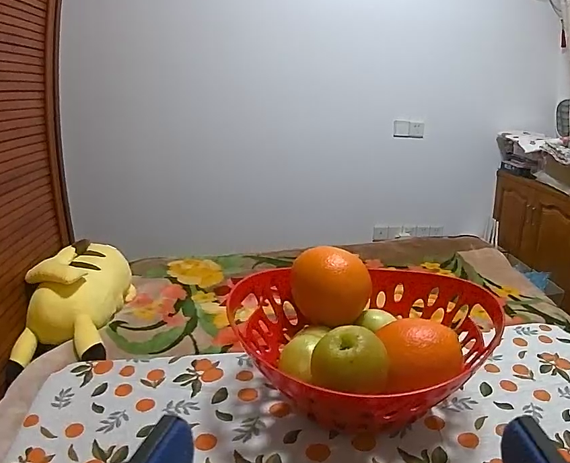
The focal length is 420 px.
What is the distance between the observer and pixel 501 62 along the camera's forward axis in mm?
2090

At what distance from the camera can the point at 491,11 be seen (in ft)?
6.54

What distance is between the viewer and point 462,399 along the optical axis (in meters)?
0.36

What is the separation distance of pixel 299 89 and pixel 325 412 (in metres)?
2.02

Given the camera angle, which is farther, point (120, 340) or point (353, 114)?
point (353, 114)

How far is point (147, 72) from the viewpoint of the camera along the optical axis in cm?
200.7

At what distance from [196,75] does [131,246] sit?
1.00 meters

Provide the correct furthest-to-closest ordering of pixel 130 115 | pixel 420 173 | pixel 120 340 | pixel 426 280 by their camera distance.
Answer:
pixel 420 173 > pixel 130 115 > pixel 120 340 > pixel 426 280

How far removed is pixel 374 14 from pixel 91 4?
5.022 ft

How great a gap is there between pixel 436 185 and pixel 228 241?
4.064ft

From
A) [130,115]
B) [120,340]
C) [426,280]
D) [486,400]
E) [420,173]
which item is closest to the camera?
[486,400]

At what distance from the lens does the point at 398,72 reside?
2.10 meters

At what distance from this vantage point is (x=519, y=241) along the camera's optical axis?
205.1 centimetres

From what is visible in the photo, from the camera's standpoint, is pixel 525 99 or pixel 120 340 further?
pixel 525 99

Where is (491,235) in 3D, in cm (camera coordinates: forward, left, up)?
(231.2, -125.3, 0.6)

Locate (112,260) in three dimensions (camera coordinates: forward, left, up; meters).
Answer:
(1.143, 0.511, -0.066)

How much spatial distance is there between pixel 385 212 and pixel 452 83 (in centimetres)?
86.5

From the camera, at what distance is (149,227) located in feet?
7.41

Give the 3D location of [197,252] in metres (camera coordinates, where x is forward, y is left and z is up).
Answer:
(2.327, 0.499, -0.106)

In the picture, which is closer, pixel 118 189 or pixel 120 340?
pixel 120 340

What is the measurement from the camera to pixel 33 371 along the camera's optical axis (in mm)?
752

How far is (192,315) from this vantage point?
3.741ft

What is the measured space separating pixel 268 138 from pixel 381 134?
0.61 metres
